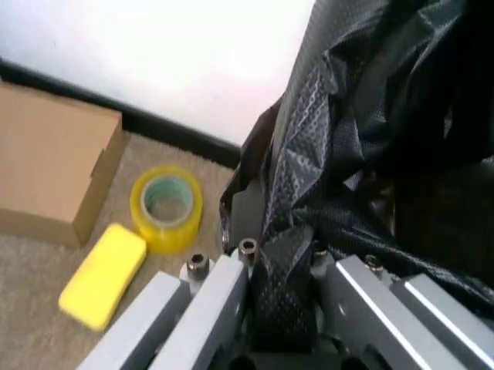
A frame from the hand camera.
Could a parallel gripper set to 10 centimetres close around the yellow sponge @ (89, 298)? Answer yes or no.
Answer:
yes
Depth estimate for the brown cardboard box @ (62, 144), please. Measure in centimeters.
Answer:
40.9 centimetres
